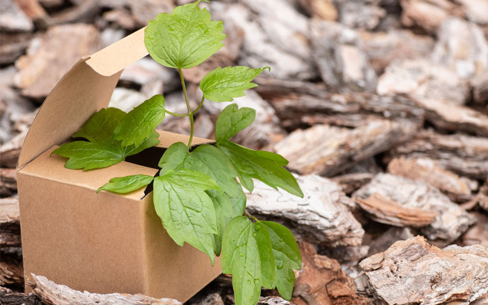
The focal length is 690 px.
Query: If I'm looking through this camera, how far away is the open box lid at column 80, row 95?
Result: around 37.9cm
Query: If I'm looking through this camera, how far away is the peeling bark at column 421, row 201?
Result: around 50.2cm
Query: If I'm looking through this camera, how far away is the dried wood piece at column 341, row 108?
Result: around 58.2cm
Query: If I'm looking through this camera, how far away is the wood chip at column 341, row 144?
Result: around 54.8cm
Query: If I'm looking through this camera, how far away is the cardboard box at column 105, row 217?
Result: around 34.7cm
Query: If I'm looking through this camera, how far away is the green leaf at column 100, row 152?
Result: around 36.6cm
